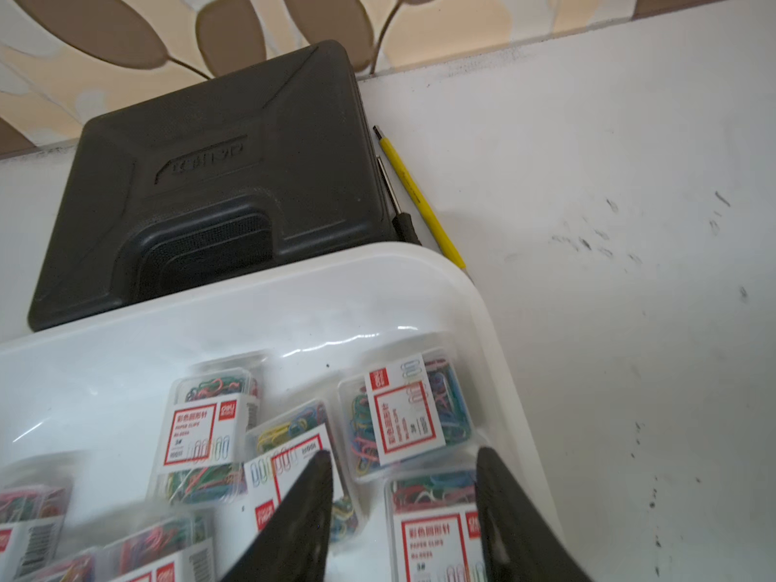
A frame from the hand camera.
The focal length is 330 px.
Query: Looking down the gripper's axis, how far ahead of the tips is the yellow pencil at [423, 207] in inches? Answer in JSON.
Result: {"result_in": 7.7}
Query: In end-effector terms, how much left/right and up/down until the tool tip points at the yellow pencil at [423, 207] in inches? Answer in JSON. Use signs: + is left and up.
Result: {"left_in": -0.6, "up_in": 0.9}
